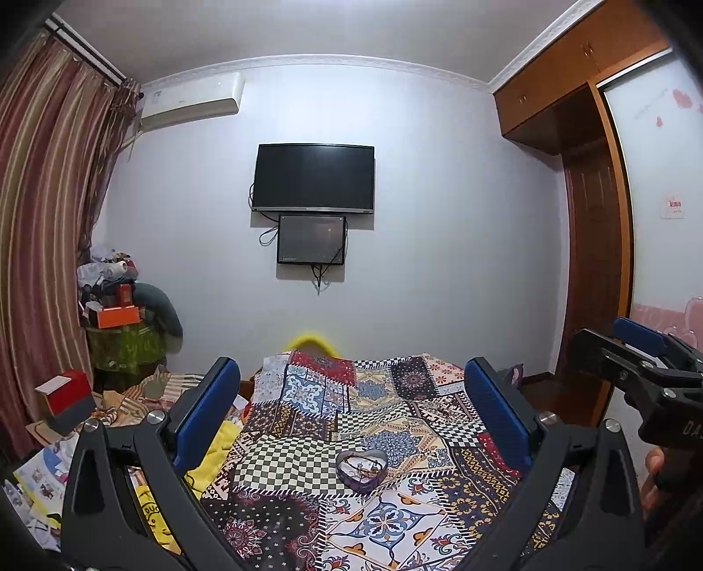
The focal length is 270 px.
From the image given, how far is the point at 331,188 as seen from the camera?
1518 mm

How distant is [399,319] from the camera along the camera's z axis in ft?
5.550

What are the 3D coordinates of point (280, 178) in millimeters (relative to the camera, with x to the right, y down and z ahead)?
(-428, -621, 1482)

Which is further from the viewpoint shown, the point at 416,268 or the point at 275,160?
the point at 416,268

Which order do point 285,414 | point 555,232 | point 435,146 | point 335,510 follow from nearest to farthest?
point 335,510
point 285,414
point 435,146
point 555,232

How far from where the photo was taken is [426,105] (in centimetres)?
160.3

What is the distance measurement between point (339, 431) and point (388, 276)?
1150 millimetres

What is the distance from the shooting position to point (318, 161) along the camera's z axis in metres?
1.499

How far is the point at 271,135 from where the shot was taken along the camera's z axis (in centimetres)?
152.1

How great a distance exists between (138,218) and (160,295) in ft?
2.185

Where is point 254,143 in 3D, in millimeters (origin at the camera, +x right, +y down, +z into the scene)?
(-639, -909, 1514)

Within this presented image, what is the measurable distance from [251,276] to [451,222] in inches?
52.36

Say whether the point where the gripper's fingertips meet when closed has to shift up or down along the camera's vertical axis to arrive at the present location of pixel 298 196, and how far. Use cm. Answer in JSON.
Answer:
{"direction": "up", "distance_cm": 54.0}

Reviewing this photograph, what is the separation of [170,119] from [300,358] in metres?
1.953

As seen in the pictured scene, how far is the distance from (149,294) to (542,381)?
3.049 meters

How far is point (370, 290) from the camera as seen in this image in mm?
1659

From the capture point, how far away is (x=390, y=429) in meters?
0.577

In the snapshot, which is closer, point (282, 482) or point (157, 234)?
point (282, 482)

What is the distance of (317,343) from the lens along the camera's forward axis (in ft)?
5.286

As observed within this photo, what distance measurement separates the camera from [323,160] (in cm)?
150.1

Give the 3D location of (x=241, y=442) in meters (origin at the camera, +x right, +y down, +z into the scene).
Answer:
(-0.269, 0.386, 0.532)

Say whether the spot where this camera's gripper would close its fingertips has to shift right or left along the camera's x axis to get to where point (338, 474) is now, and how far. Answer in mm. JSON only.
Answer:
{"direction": "left", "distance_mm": 25}

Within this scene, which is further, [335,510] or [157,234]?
[157,234]

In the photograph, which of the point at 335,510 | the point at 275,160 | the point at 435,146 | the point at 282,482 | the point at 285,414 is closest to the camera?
the point at 335,510

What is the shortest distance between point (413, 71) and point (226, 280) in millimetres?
2032

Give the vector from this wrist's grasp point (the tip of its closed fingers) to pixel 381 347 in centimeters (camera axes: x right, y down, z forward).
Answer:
(18.2, 37.5, 156.5)

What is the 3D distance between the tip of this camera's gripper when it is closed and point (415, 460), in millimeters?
453
